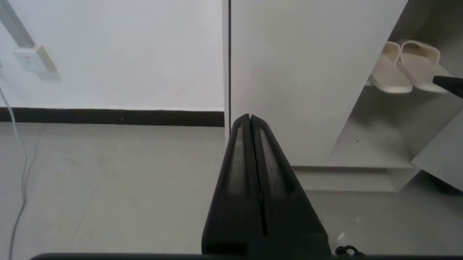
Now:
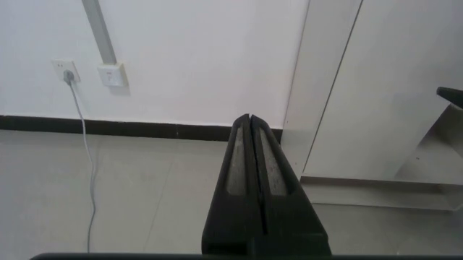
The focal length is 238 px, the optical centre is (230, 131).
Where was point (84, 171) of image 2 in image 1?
[19, 161]
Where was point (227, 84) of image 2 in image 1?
[158, 66]
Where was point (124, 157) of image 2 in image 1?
[62, 146]
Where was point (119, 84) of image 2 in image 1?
[42, 69]
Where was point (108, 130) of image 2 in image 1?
[47, 118]
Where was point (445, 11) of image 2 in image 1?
out of view
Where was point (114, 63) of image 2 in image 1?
[31, 46]
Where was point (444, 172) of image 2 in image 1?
[381, 155]
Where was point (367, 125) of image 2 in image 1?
[281, 109]
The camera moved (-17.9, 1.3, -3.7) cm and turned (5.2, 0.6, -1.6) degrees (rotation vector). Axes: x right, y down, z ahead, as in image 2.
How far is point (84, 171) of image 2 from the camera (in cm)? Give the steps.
In image 1: (19, 161)
Lens distortion: small
With the camera's turn undone = (19, 161) rotated by (-5.2, -0.6, 1.6) degrees = (10, 178)
Shift in x = 10 − 84 = -74 px
Pixels from centre = 10 − 230 = -220 px
Depth = (focal length × move right − pixels from centre × move ahead) ÷ shift = (238 × (-17.9) − (-220) × (-3.7)) ÷ (-74) = (-4260.2 − 814) ÷ (-74) = -5074.2 ÷ (-74) = 68.6 cm
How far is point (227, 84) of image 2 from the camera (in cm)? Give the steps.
In image 1: (158, 66)
Lens distortion: small
With the camera's turn undone = (158, 66) rotated by (-5.2, -0.6, 1.6) degrees = (158, 87)
Shift in x = 158 − 227 = -69 px
Pixels from centre = 158 − 230 = -72 px
Depth = (focal length × move right − pixels from centre × move ahead) ÷ shift = (238 × (-17.9) − (-72) × (-3.7)) ÷ (-69) = (-4260.2 − 266.4) ÷ (-69) = -4526.6 ÷ (-69) = 65.6 cm
